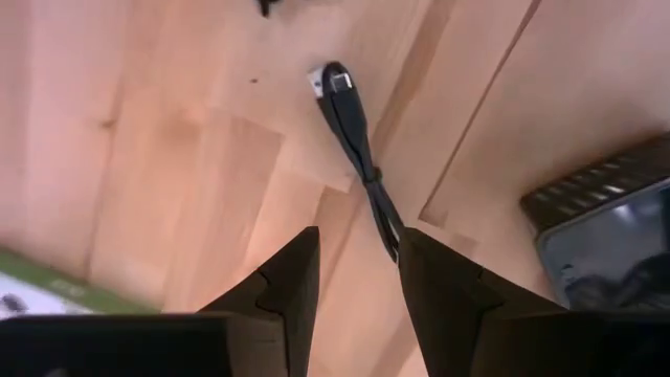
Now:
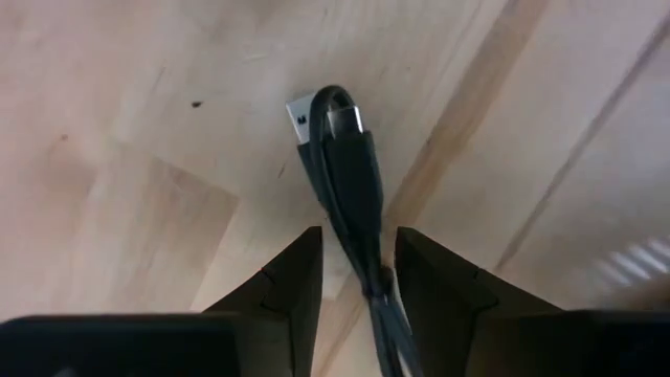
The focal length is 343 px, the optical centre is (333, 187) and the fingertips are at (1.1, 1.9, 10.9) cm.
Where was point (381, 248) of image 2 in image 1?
[373, 156]
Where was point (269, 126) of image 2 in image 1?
[298, 88]
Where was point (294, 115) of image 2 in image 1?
[312, 81]
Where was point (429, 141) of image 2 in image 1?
[396, 87]
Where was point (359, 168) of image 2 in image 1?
[353, 106]
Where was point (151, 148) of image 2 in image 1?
[230, 109]
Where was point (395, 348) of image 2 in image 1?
[385, 218]
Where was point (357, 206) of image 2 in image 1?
[354, 130]
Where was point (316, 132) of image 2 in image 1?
[325, 91]
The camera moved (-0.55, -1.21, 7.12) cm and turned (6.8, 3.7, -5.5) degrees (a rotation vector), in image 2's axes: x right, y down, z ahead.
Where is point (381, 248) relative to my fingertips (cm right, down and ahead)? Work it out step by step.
Match in image 1: (373, 156)
Lens distortion: small
Without the rotation = (373, 156) rotated by (-6.8, -3.7, 5.5) degrees = (351, 200)
Parallax in y = 200 − 248 = -48 px
Pixels from centre = 200 − 187 = 13 px
Depth = (focal length × move down − pixels from centre × move ahead) ÷ parallax = (343 × (-1.21) − 13 × 7.12) ÷ (-48) = (-415.03 − 92.56) ÷ (-48) = -507.59 ÷ (-48) = 10.6 cm
Right of the camera = (x − centre x) × depth ÷ focal length = (381 − 333) × 10.6 ÷ 343 = 1.5 cm
Down from the camera = (y − centre y) × depth ÷ focal length = (248 − 187) × 10.6 ÷ 343 = 1.9 cm
Offset = (right, down, depth) − fingertips = (1.5, 1.9, 10.6) − (1.1, 1.9, 10.9) = (0.4, 0.0, -0.3) cm
If I closed now, would that point be between the fingertips? yes
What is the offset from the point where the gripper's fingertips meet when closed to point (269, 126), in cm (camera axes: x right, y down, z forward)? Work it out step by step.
Match in image 1: (298, 88)
Lens distortion: small
Without the rotation = (298, 88) rotated by (-6.8, -3.7, 5.5) degrees = (284, 126)
Parallax in x = 284 − 269 = 15 px
Pixels from centre = 284 − 333 = -49 px
Depth = (focal length × move right − pixels from centre × move ahead) ÷ parallax = (343 × (-0.55) − (-49) × 7.12) ÷ 15 = (-188.65 − (-348.88)) ÷ 15 = 160.23 ÷ 15 = 10.7 cm
Right of the camera = (x − centre x) × depth ÷ focal length = (269 − 333) × 10.7 ÷ 343 = -2.0 cm
Down from the camera = (y − centre y) × depth ÷ focal length = (126 − 187) × 10.7 ÷ 343 = -1.9 cm
Offset = (right, down, depth) − fingertips = (-2.0, -1.9, 10.7) − (1.1, 1.9, 10.9) = (-3.1, -3.8, -0.2) cm
If I closed now, would that point be between the fingertips? no
